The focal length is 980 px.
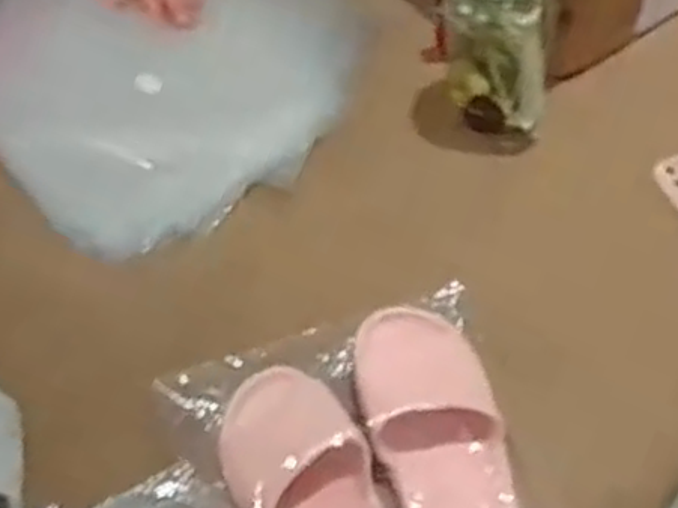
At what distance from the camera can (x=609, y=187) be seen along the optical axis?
109.0 centimetres

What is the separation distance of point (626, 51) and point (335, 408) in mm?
541

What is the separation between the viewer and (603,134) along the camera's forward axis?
1.079m

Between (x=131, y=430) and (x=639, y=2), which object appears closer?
(x=131, y=430)

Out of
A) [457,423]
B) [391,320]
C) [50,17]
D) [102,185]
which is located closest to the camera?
[457,423]

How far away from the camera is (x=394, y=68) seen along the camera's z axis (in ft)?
3.377

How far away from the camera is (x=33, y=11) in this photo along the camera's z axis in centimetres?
110.4

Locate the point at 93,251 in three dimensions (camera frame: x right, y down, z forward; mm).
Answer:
(-235, -2, 958)

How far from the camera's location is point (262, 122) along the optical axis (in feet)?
3.298

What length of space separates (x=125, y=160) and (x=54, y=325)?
0.182m

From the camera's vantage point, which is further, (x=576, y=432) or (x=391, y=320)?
(x=576, y=432)

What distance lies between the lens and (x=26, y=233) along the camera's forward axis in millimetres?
962

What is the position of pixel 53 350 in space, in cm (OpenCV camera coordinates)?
(-26.0, 8.8, 91.4)

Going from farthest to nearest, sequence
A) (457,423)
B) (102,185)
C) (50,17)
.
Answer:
(50,17)
(102,185)
(457,423)

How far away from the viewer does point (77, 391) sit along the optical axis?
903mm

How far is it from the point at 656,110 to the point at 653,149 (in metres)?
0.044

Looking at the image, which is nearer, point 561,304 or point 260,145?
point 260,145

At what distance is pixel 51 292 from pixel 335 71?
0.362 m

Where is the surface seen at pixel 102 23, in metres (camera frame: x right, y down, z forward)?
(-0.258, -0.253, 1.085)

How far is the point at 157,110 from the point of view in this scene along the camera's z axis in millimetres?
1025

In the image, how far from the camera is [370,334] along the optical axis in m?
0.846

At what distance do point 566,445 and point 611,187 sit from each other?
0.971 ft
